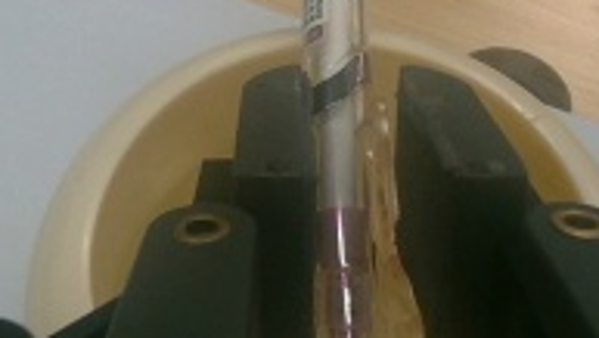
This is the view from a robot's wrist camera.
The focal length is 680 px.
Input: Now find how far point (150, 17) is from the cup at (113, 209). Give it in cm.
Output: about 16.1 centimeters
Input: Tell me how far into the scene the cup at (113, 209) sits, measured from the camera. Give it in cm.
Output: about 11.1 centimeters
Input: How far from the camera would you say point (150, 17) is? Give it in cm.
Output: about 25.5 centimeters
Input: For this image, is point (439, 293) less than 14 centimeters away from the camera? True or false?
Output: true
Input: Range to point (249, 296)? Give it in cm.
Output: about 6.5 centimeters
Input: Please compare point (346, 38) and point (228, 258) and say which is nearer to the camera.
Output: point (228, 258)
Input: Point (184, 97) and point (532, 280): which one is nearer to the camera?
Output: point (532, 280)
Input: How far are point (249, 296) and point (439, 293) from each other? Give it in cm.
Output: about 2.7 centimeters
